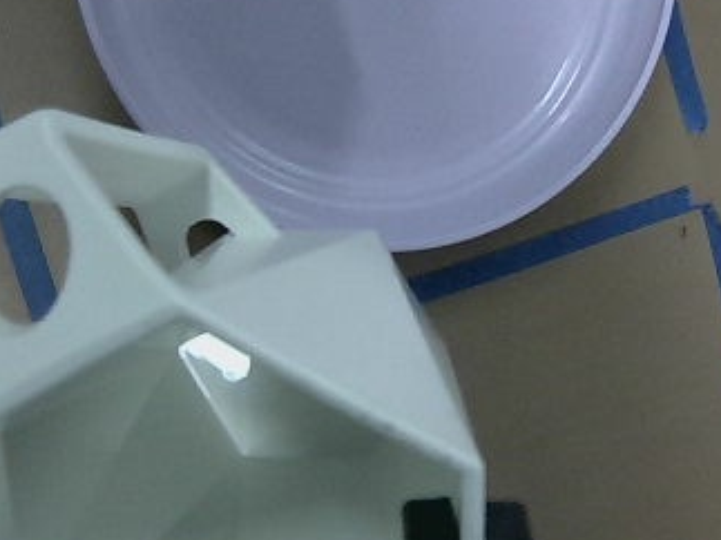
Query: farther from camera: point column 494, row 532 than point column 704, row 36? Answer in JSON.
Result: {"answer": false}
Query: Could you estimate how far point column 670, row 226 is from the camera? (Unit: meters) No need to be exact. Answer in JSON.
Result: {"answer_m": 0.38}
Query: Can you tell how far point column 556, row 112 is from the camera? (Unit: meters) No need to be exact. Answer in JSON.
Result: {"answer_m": 0.36}
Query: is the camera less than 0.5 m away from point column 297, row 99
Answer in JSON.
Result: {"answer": true}
